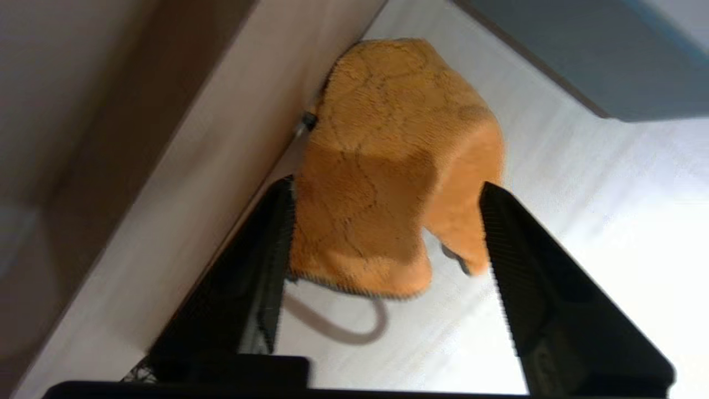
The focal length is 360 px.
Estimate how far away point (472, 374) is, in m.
0.259
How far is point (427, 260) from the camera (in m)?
0.198
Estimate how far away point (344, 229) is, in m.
0.198
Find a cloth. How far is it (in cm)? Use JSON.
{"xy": [388, 138], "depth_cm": 17.8}
